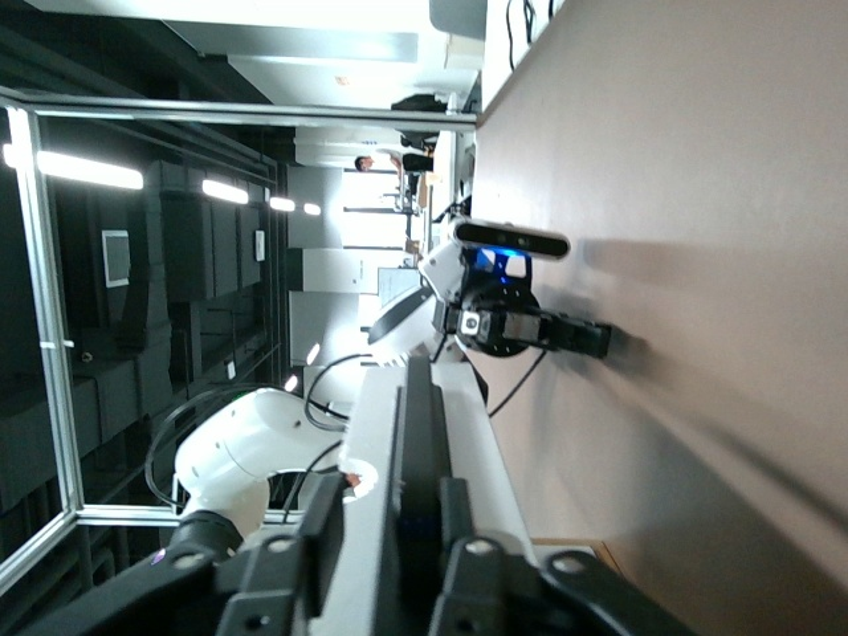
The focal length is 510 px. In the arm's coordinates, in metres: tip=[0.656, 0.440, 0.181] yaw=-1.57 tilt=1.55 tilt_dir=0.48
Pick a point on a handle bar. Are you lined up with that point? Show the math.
Handle bar: at (423, 424)
Spot straight below the gripper: (393, 506)
Offset right in the picture ≈ 0.002 m
Offset up in the picture ≈ 0.035 m
Picture right, in the arm's axes = (cos(yaw), sin(yaw)) = (cos(-1.57), sin(-1.57)) = (0.001, -1.000)
Picture up, in the arm's axes = (-sin(yaw), cos(yaw)) = (1.000, 0.001)
Move = offset right × picture right + offset up × picture up = 0.002 × (0.001, -1.000) + 0.035 × (1.000, 0.001) = (0.035, -0.002) m
Target = tip + move = (0.656, 0.440) + (0.035, -0.002) = (0.691, 0.438) m
Distance to move = √(0.035² + (-0.002)²) = 0.035 m
Lined up (within 0.02 m)? 0.035 ≥ 0.02, so no
